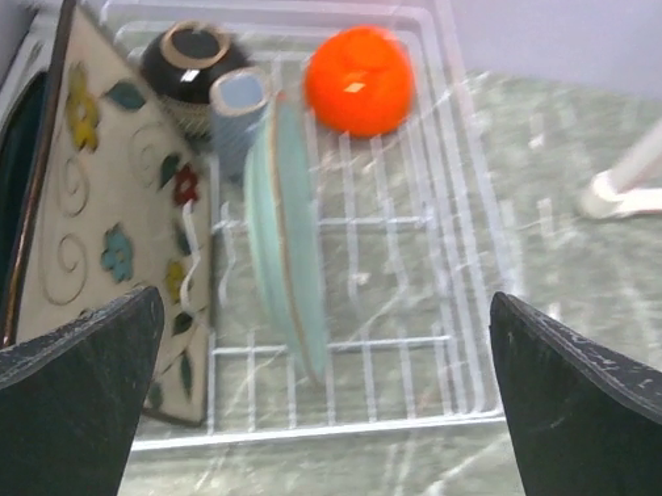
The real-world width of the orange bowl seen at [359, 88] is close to 10cm.
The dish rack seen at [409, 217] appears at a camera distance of 54cm.
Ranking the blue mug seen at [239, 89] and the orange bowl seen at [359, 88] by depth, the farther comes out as the orange bowl.
